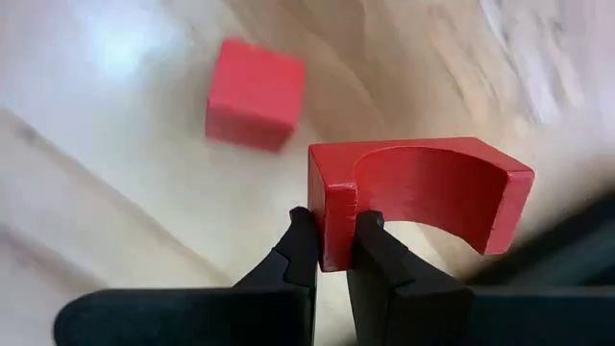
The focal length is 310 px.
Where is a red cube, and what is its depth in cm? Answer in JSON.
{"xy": [256, 94], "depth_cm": 10.7}
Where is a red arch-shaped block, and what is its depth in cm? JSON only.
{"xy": [422, 192], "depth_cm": 11.0}
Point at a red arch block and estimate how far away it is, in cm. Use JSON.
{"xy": [331, 208], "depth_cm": 8.2}
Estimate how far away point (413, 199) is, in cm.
11.1
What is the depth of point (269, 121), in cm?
10.8
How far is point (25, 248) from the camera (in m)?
0.137
